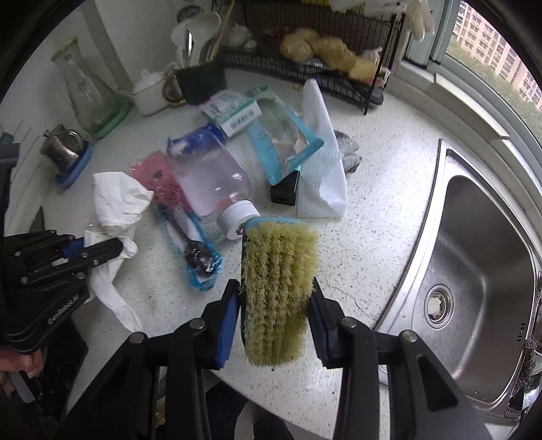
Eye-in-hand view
Let me know the depth of the yellow scrub brush. [inches] Tell me briefly.
=> The yellow scrub brush is at a depth of 3.8 in.
Grasp planning: width of the yellow scrub brush in inches? Tell me briefly.
=> The yellow scrub brush is approximately 1.4 in in width.
